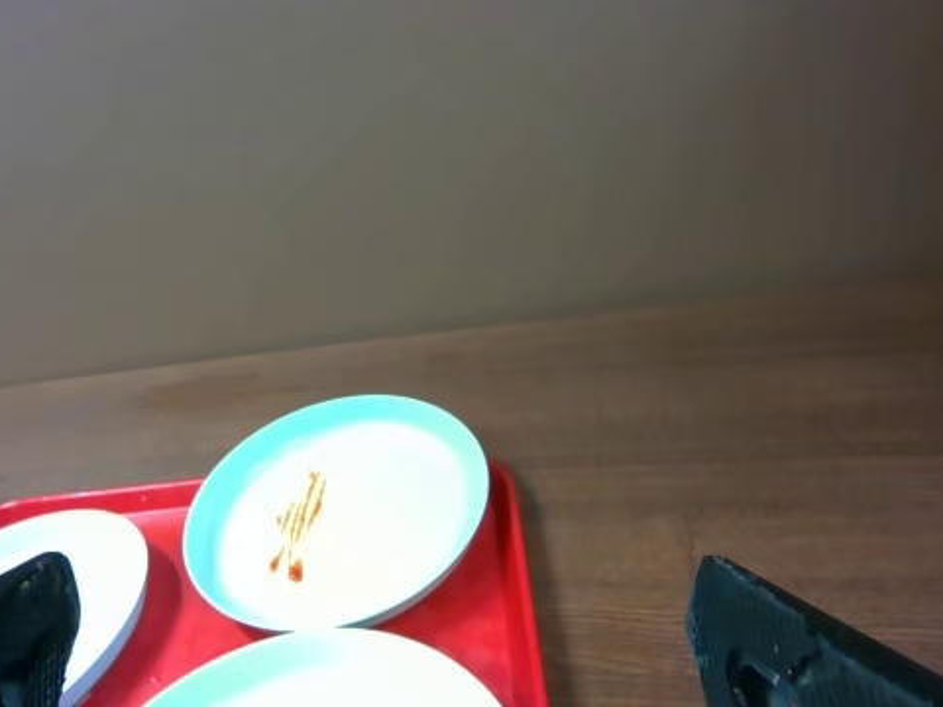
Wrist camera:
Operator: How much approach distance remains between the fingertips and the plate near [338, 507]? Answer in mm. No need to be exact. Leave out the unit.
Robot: 251
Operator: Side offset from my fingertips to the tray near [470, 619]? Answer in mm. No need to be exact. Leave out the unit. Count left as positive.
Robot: -42
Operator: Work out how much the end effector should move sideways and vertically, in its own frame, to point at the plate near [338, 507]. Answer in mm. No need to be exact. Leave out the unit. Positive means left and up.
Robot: 29, -184
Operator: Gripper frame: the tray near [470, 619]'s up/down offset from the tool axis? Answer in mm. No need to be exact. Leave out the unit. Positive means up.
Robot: -179
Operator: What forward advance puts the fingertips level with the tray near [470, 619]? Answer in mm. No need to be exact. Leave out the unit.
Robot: 158
